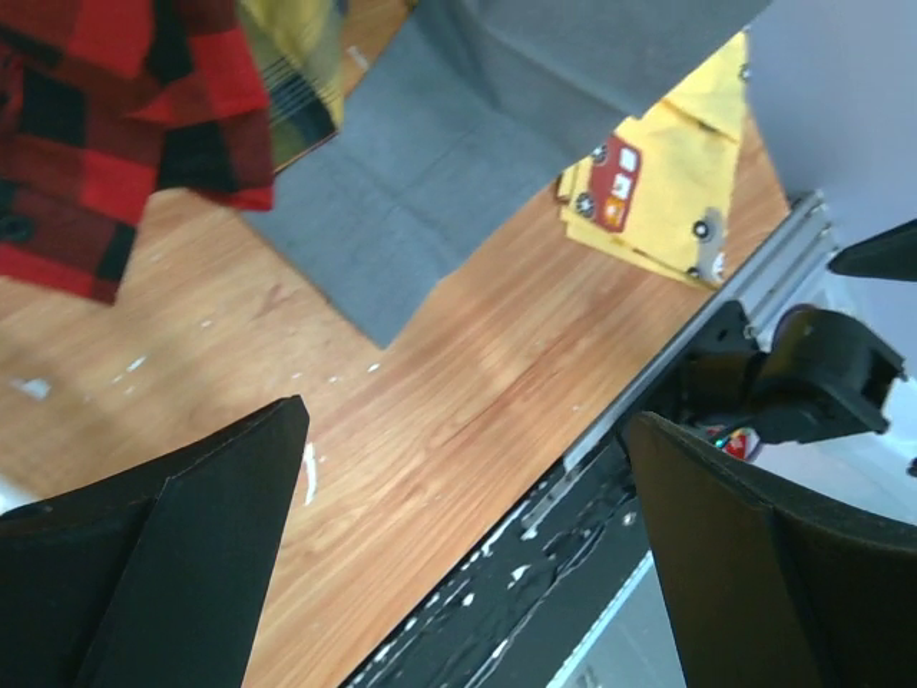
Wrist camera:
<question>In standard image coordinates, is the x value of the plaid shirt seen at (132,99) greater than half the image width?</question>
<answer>no</answer>
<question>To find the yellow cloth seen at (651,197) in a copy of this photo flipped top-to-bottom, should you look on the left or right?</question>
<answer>right</answer>
